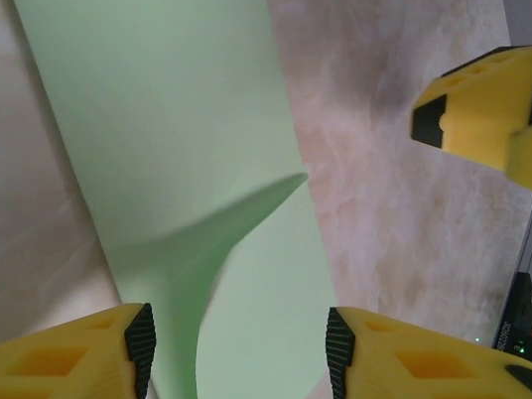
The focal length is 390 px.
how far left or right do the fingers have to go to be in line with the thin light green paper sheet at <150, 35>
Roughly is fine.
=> left by 3 centimeters
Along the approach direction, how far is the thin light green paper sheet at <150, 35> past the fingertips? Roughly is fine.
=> about 6 centimeters
